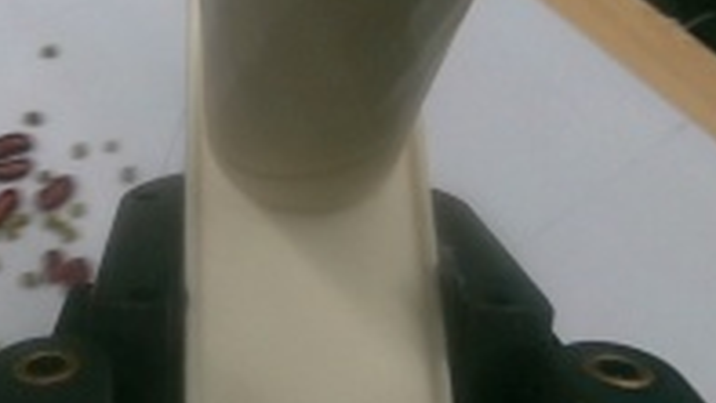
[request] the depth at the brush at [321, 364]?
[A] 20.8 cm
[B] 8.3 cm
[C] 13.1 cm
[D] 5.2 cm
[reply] B
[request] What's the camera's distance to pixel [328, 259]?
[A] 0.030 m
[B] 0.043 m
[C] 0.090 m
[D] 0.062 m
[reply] C
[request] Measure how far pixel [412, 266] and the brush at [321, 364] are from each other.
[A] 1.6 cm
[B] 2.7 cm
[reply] A
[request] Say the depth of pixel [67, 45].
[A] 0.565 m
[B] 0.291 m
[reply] B
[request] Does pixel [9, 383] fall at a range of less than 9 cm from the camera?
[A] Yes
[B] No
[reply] A
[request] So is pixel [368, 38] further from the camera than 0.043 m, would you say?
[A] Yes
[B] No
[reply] A
